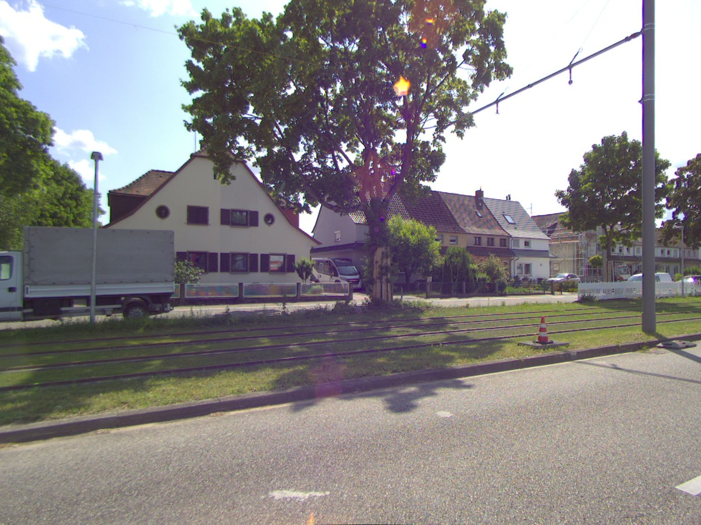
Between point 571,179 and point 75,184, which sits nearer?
point 571,179

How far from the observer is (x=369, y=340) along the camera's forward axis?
379 inches

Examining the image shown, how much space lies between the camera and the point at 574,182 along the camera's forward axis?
85.7 feet

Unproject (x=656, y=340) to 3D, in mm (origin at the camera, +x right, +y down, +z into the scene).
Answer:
(6862, 1686, 9387)

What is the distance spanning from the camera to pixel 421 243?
3458cm

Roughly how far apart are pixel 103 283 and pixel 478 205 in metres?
42.5

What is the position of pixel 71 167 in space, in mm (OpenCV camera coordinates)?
(-25816, -8461, 41175)

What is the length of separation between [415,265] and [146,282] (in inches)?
960

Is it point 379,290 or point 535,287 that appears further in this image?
point 535,287

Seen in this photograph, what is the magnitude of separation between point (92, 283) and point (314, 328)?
22.1 feet

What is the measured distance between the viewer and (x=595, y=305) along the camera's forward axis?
19.2m

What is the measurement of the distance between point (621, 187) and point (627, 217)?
290 centimetres

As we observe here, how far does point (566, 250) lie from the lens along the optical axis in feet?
174

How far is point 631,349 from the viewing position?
8.63 meters

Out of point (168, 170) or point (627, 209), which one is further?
point (168, 170)

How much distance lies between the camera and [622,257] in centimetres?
5741

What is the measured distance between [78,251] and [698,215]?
40.3 metres

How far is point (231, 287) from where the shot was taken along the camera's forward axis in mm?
27009

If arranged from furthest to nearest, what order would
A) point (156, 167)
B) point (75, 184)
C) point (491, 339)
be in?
1. point (75, 184)
2. point (156, 167)
3. point (491, 339)

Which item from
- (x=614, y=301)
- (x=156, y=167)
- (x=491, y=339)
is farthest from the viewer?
(x=156, y=167)

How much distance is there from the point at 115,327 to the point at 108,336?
1130 mm

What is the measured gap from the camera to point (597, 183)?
24517 mm

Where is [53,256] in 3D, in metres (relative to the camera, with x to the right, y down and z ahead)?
(-8.27, -0.17, 12.43)
